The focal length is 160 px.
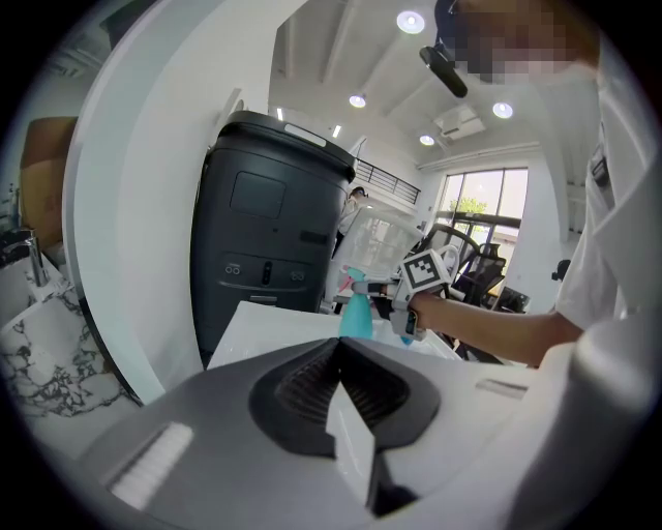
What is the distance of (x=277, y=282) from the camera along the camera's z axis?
1.796ft

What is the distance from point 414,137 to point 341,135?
9.255 ft

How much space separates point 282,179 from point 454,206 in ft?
20.835

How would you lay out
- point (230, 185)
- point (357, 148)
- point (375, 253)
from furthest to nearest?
point (357, 148)
point (375, 253)
point (230, 185)

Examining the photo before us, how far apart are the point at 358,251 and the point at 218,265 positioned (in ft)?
2.058

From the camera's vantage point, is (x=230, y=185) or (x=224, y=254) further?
(x=224, y=254)

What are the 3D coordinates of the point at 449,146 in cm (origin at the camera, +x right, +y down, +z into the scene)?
(411.6, -419.6, 403.4)

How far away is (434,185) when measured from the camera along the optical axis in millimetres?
5121

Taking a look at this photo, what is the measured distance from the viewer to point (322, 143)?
0.397 m

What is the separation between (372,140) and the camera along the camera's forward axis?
16.188ft

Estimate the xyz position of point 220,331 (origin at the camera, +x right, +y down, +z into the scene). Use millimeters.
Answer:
(-432, 261, 488)

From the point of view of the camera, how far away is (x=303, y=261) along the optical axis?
22.60 inches

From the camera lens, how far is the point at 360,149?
502.9cm

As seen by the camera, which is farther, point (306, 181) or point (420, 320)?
point (306, 181)

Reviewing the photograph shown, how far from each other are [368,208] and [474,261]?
1.632 meters

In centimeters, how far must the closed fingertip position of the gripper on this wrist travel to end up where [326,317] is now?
36.7

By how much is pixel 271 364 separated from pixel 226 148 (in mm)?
566

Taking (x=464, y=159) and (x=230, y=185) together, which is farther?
(x=464, y=159)

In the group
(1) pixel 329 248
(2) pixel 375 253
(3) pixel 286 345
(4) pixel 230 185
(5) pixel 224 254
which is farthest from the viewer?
(2) pixel 375 253

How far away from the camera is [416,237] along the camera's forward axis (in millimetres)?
826

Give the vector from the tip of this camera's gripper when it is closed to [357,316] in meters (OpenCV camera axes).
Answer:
(0.044, 0.068, 0.234)

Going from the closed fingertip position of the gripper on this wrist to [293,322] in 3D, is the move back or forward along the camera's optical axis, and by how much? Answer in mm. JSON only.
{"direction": "forward", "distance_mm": 283}

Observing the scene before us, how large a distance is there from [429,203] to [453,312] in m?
6.679

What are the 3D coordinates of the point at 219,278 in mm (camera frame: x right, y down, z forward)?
(-381, 52, 448)

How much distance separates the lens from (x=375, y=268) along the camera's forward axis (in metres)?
0.909

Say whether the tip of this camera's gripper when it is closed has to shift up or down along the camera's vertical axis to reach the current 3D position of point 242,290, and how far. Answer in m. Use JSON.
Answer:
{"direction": "down", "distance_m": 0.041}

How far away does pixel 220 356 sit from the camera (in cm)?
22.8
